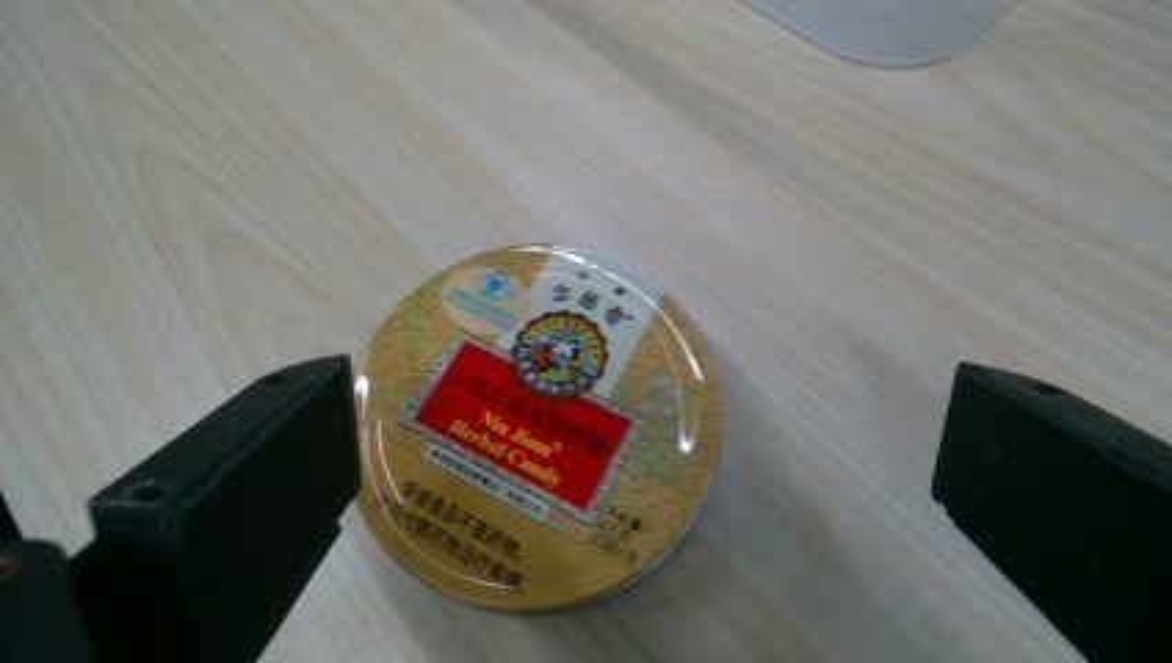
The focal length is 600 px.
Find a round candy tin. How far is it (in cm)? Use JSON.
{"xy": [540, 390], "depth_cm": 11.2}
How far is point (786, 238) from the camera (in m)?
0.15
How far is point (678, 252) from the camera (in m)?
0.15
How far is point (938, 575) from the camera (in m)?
0.12
